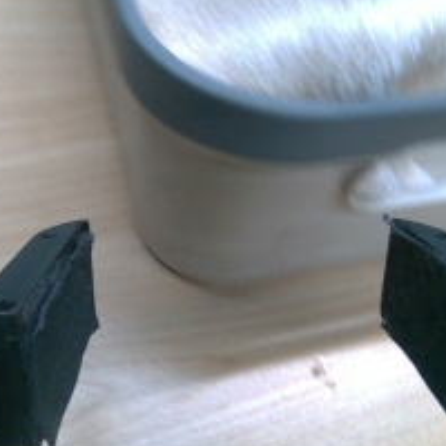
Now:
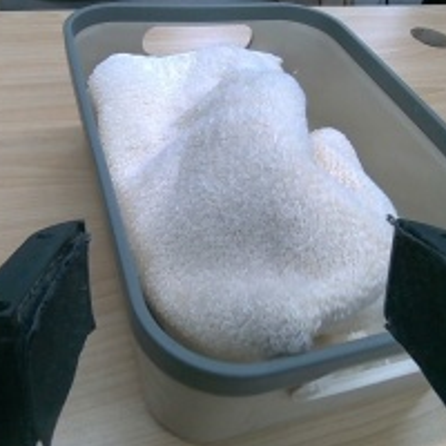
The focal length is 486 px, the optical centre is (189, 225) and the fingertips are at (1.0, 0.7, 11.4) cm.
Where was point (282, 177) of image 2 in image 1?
out of view
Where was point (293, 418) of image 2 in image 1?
[332, 261]
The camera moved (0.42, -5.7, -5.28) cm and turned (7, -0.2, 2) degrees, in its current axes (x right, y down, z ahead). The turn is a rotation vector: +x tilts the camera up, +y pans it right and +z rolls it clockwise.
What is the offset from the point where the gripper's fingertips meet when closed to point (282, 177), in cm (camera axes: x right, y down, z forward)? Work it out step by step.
In image 1: out of view, so can't triangulate
Estimated depth ≈ 18.1 cm
Right of the camera = (x − centre x) × depth ÷ focal length = (282 − 189) × 18.1 ÷ 486 = 3.5 cm
Down from the camera = (y − centre y) × depth ÷ focal length = (177 − 225) × 18.1 ÷ 486 = -1.8 cm
Offset = (right, down, depth) − fingertips = (3.5, -1.8, 18.1) − (1.0, 0.7, 11.4) = (2.5, -2.5, 6.7) cm
Would the fingertips close on that exact spot? no
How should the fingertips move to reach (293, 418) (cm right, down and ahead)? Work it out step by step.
In image 1: (332, 261)
Lens distortion: small
Corrected for the turn = (332, 261) rotated by (-7, 0.2, -2) degrees = (338, 316)
Parallax in y = 316 − 418 = -102 px
Pixels from centre = 316 − 225 = 91 px
Depth = (focal length × move down − pixels from centre × move ahead) ÷ parallax = (486 × (-5.7) − 91 × (-5.28)) ÷ (-102) = (-2770.2 − (-480.48)) ÷ (-102) = -2289.72 ÷ (-102) = 22.4 cm
Right of the camera = (x − centre x) × depth ÷ focal length = (293 − 189) × 22.4 ÷ 486 = 4.8 cm
Down from the camera = (y − centre y) × depth ÷ focal length = (418 − 225) × 22.4 ÷ 486 = 8.9 cm
Offset = (right, down, depth) − fingertips = (4.8, 8.9, 22.4) − (1.0, 0.7, 11.4) = (3.8, 8.2, 11.0) cm
Would the fingertips close on that exact spot? no
